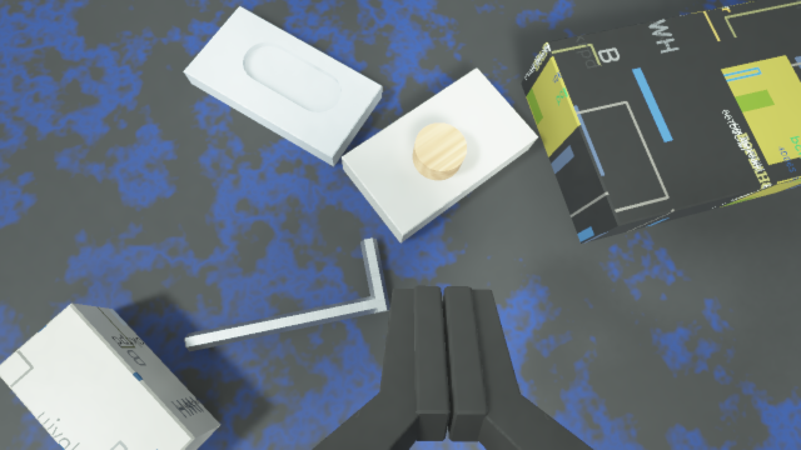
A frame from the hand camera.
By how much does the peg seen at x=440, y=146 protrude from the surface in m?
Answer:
0.011
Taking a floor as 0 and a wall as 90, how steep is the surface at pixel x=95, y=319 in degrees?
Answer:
89
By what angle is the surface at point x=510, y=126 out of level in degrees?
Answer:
0
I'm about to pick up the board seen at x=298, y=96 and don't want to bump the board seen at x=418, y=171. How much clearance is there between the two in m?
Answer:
0.004
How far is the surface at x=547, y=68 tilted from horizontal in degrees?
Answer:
89
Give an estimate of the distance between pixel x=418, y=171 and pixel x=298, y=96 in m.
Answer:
0.066
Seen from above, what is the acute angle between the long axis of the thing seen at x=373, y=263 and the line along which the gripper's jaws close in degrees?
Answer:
13
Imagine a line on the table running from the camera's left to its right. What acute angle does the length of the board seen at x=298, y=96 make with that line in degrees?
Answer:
31
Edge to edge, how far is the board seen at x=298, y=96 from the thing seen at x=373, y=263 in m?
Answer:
0.038
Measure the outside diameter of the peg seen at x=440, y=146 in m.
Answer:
0.021
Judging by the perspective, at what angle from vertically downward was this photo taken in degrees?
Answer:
16
